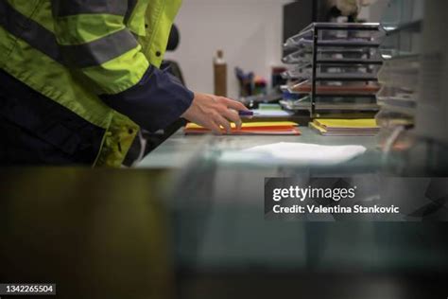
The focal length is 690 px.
Which lies at the greater depth: the white paper sheet or the stacked paper tray at (334, 67)?
A: the stacked paper tray B: the white paper sheet
A: the stacked paper tray

How far would I have to move to get from the stacked paper tray at (334, 67) to the white paper sheet at (297, 153) in a straight line?
A: 0.8 m B: 0.5 m C: 0.3 m D: 1.3 m
A: 0.8 m

